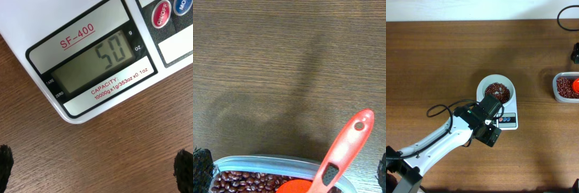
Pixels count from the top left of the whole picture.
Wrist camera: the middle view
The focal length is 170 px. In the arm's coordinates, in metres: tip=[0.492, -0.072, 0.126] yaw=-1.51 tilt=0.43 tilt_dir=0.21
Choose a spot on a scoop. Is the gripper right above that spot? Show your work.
Scoop: pixel (346, 144)
Where the gripper would land: (305, 122)
Gap right in the image: about 0.034 m
Gap up in the image: about -0.002 m
Image right, in the arm's axes = (cos(yaw), sin(yaw)) = (cos(-1.51), sin(-1.51)) = (0.061, -0.998)
Image up, in the arm's axes = (-sin(yaw), cos(yaw)) = (0.998, 0.061)
Move = gap right * image right + gap up * image up = 0.034 * (0.061, -0.998) + (-0.002) * (0.998, 0.061) = (0.000, -0.034) m
Target = tip + move = (0.492, -0.072) + (0.000, -0.034) = (0.492, -0.106) m
Distance to move = sqrt(0.000^2 + (-0.034)^2) = 0.034 m
Lined up (within 0.02 m)? 0.034 >= 0.02, so no
